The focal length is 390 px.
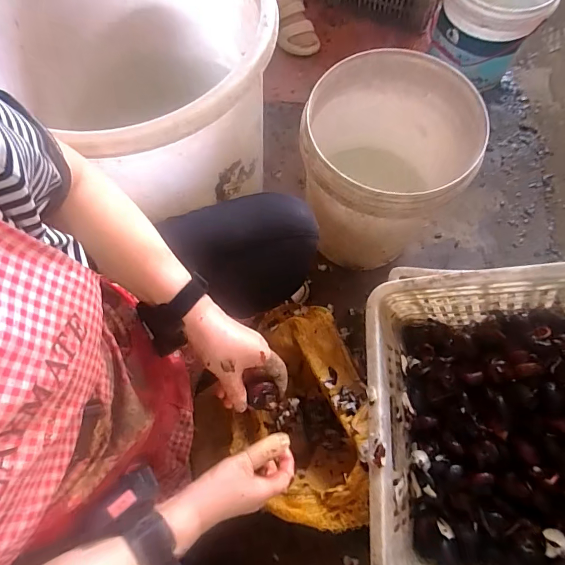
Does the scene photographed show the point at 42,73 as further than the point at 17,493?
Yes

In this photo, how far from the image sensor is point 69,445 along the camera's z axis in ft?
0.985

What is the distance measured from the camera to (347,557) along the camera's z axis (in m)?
0.765

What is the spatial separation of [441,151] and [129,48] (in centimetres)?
70.6

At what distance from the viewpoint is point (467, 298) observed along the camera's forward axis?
488 mm

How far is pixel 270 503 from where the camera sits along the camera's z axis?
0.593m

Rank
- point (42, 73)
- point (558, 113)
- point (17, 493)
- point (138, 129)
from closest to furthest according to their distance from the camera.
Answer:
1. point (17, 493)
2. point (138, 129)
3. point (42, 73)
4. point (558, 113)

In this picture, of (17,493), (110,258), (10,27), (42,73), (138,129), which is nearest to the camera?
(17,493)

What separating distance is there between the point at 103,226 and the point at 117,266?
4.3 centimetres

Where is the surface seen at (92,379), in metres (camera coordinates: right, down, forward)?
(-0.150, 0.076, 0.307)

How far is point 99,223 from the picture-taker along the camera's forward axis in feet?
1.224

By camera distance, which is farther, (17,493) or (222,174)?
(222,174)

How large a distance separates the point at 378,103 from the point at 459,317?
1.588 ft

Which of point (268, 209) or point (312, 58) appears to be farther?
point (312, 58)

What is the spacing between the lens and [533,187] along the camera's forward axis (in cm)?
104.2

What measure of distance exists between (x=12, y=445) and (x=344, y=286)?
0.766 meters

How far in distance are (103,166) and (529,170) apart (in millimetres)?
1063

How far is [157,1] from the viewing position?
770mm

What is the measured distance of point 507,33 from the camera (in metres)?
0.916

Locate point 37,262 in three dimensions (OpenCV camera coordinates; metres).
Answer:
(-0.162, -0.013, 0.258)

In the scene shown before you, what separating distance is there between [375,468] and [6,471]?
34.6 centimetres

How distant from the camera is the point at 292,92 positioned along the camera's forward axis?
1149mm

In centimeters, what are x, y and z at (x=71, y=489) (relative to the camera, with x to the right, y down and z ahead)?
(-19.7, 19.3, 36.4)
